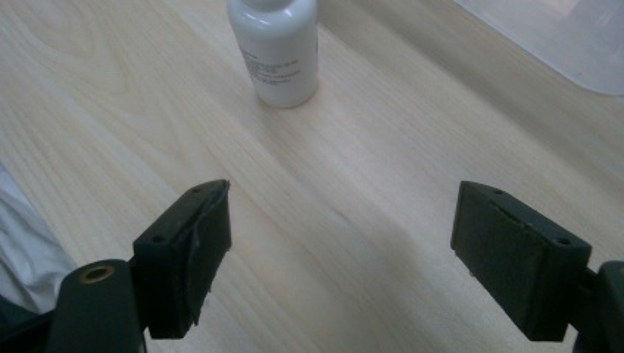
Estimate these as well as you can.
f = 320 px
**Question:** Let me check the distance from pixel [250, 262] to pixel [376, 290]. Measure in mm.
**Answer:** I'd say 51 mm.

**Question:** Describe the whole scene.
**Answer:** A white bottle with small printed text stands on a pale wood-grain surface. Two black gripper fingers reach in from the lower left and lower right. Part of a translucent container shows at the top right, and some pale fabric is visible at the left edge.

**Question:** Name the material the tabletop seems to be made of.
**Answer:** Wood or wood-effect laminate

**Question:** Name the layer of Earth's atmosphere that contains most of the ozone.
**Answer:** The stratosphere

**Question:** Check if the bottle at [275, 50] is closer to camera than pixel [114, 93]. Answer yes or no.
**Answer:** Yes.

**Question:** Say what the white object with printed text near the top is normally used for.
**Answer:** Storing contents such as pills or powder

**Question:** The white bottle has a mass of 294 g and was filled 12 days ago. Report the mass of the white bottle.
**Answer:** The white bottle has a mass of 294 g.

